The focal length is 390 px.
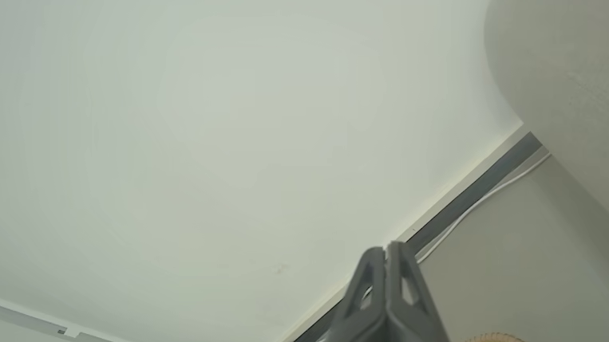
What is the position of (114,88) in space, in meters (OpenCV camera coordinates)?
(-0.283, -0.121, 0.680)

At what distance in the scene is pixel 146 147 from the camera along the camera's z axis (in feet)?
2.396

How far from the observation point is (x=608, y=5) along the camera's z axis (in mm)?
236

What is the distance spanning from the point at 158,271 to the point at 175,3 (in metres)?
0.533

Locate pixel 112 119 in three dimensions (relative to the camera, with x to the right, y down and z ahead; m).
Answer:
(-0.299, -0.077, 0.706)

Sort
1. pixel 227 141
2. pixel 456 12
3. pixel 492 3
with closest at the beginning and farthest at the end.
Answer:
pixel 492 3 < pixel 456 12 < pixel 227 141

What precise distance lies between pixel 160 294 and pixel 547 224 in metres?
0.812

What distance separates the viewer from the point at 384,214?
80.1cm

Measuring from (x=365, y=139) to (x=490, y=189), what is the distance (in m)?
0.282

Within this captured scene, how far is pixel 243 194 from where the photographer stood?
0.778 m

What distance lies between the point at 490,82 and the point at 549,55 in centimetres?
39.0

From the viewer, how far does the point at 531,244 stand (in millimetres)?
597

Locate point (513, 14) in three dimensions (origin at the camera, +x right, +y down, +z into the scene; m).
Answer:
(0.197, -0.150, 0.361)

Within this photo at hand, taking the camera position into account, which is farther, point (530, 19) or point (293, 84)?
point (293, 84)

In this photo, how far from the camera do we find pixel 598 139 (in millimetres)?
230

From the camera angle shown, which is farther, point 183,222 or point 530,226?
point 183,222

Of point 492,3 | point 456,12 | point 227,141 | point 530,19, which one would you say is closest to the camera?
point 530,19

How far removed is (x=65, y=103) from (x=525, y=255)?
2.539ft

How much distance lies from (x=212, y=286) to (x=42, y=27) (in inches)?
21.63

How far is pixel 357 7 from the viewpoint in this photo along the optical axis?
602 millimetres

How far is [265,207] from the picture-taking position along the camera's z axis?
2.604ft

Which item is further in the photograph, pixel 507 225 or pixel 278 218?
pixel 278 218

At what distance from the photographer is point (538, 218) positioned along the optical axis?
24.24 inches
